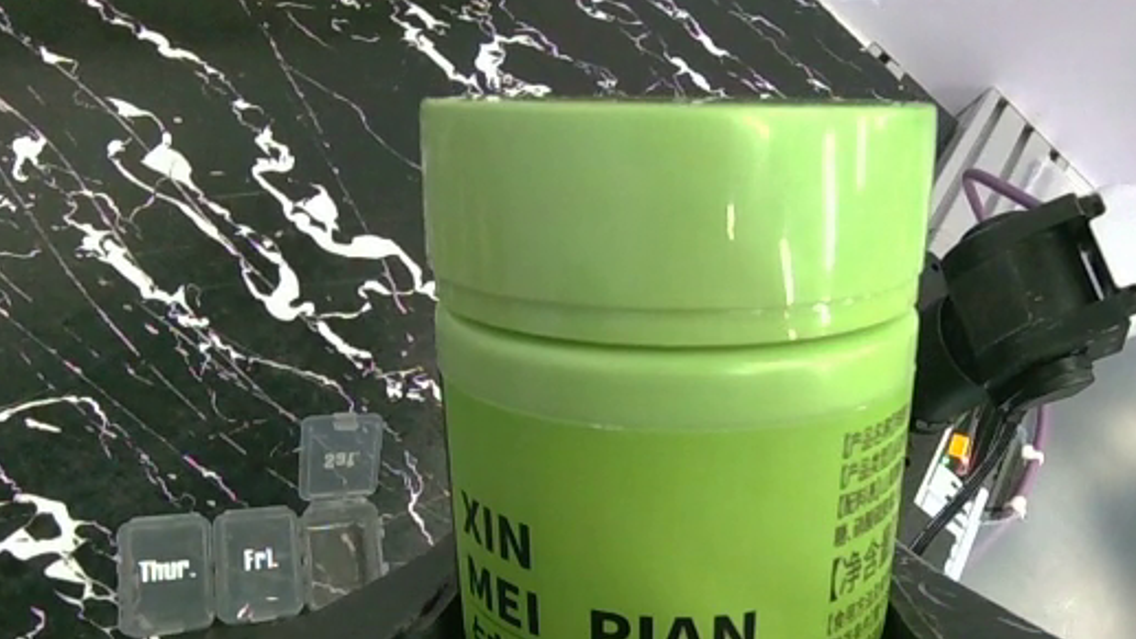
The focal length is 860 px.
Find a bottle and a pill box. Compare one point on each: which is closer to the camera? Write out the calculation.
Bottle: pixel (671, 420), depth: about 6.9 cm
Pill box: pixel (247, 556), depth: about 30.1 cm
Comparison: 6.9 < 30.1
Closer: bottle
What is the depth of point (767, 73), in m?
0.559
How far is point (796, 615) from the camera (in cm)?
8.0
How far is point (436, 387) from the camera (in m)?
0.379
